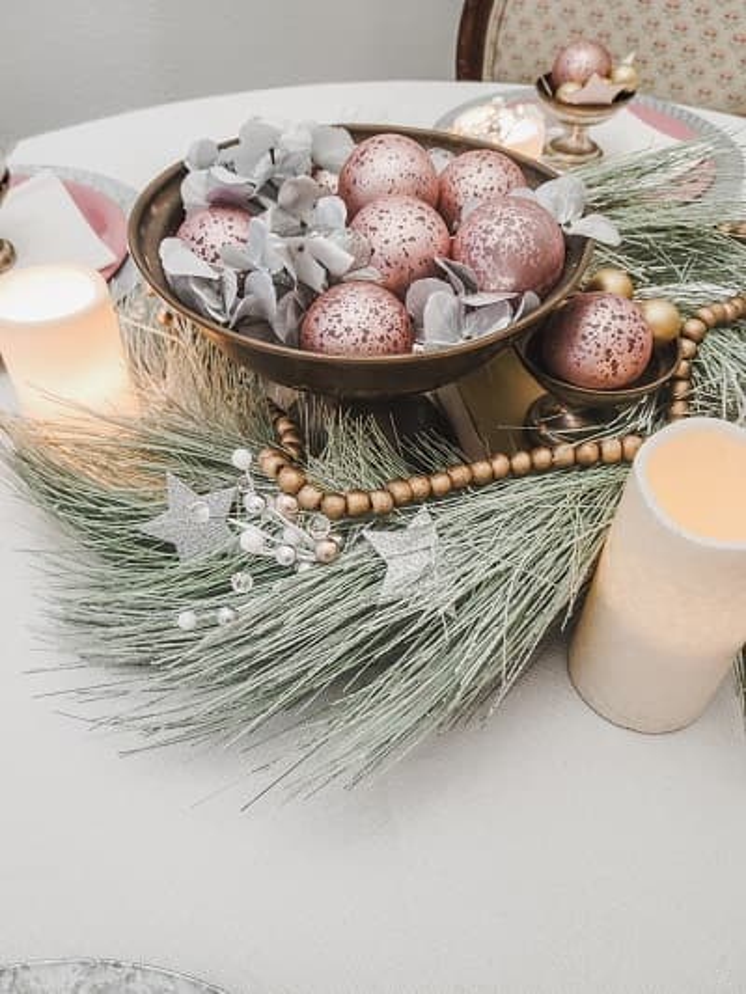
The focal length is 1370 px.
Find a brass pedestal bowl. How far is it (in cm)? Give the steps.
Pixel: (345, 368)
Opposite edges: (148, 282), (554, 308)
Apparent span = √((554 - 148)² + (308 - 282)²) = 407 px
Real span ≈ 24.5 cm
Depth = focal length × real span / apparent span = 1370 × 24.5 / 407 = 82.5 cm
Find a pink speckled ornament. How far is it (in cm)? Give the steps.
Pixel: (511, 245)
Opposite edges: (459, 228), (564, 263)
Apparent span = √((564 - 459)² + (263 - 228)²) = 111 px
Real span ≈ 6.8 cm
Depth = focal length × real span / apparent span = 1370 × 6.8 / 111 = 83.9 cm
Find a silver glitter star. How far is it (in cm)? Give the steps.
Pixel: (193, 521)
Opposite edges: (140, 526), (226, 517)
Apparent span = √((226 - 140)² + (526 - 517)²) = 86 px
Real span ≈ 5.2 cm
Depth = focal length × real span / apparent span = 1370 × 5.2 / 86 = 82.8 cm
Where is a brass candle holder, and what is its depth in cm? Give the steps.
Pixel: (584, 401)
Opposite edges: (528, 409), (672, 375)
Apparent span = √((672 - 528)² + (409 - 375)²) = 148 px
Real span ≈ 9.9 cm
Depth = focal length × real span / apparent span = 1370 × 9.9 / 148 = 91.6 cm
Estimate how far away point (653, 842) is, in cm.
77.0
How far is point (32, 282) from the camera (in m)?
0.968
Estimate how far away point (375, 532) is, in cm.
82.2
